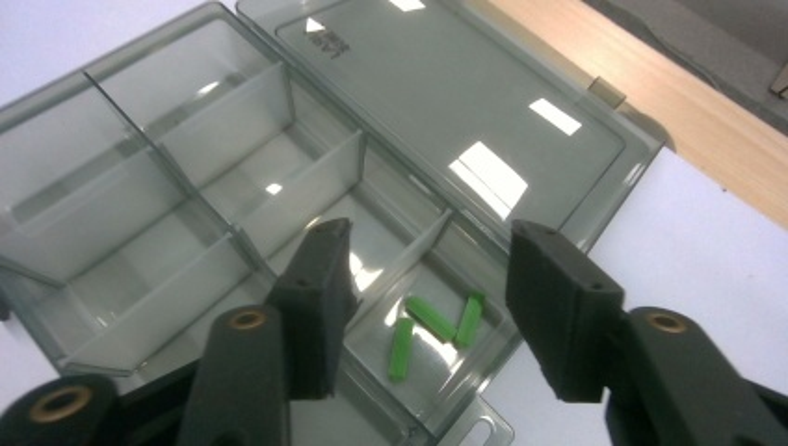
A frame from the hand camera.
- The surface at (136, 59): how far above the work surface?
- It's 3.3 cm up.
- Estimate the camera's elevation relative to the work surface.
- The camera is at 17.7 cm.
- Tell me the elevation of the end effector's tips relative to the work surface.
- I'd estimate 7.1 cm.
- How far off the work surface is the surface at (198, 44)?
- Its height is 2.4 cm.
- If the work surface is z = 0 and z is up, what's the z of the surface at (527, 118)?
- Its height is 0.0 cm.
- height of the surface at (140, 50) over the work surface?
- It's 3.4 cm up.
